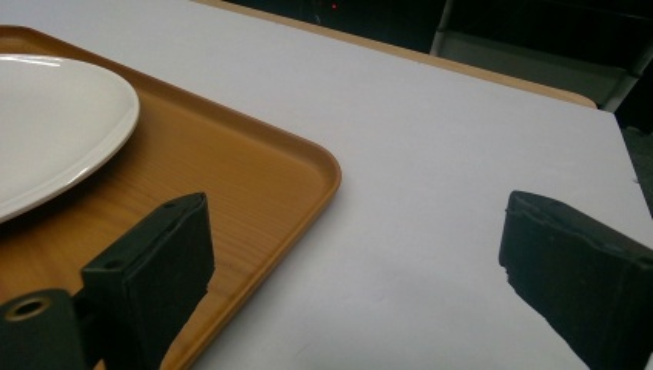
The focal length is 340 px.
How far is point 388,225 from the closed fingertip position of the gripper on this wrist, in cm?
8.6

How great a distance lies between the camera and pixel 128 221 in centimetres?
17.2

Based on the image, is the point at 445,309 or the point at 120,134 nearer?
the point at 445,309

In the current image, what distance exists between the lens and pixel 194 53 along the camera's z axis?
0.345m

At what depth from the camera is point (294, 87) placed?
0.310m

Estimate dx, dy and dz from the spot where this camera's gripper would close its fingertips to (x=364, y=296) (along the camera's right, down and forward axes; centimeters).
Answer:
(0.9, 4.6, 4.4)

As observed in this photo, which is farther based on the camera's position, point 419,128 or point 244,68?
point 244,68

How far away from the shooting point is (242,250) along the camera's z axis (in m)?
0.167

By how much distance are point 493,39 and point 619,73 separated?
1.567 feet

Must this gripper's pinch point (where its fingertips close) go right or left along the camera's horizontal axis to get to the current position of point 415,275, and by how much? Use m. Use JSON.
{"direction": "right", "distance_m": 0.036}

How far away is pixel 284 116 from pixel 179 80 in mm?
106

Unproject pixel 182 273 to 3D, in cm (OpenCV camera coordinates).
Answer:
(-3.3, 2.0, 7.6)

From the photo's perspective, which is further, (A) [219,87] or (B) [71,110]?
(A) [219,87]

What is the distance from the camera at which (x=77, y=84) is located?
24.4 cm

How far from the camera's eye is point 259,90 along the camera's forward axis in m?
0.298

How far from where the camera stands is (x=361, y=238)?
0.602ft

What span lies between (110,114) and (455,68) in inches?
15.30

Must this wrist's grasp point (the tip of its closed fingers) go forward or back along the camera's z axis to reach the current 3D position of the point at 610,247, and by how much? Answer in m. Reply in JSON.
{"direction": "back", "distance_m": 0.051}

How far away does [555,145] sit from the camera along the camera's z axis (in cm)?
28.1

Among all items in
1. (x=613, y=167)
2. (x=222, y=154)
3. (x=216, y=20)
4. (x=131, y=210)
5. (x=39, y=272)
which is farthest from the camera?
(x=216, y=20)

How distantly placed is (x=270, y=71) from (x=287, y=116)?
0.277ft

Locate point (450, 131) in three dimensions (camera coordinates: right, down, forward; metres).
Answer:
(0.104, -0.044, 0.279)

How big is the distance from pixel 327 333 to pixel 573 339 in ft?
0.308

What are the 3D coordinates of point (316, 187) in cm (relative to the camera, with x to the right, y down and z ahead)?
(-0.6, 0.2, 20.6)

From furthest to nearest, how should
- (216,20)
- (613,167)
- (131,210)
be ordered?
(216,20) > (613,167) > (131,210)

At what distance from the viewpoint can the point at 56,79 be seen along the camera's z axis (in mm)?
246
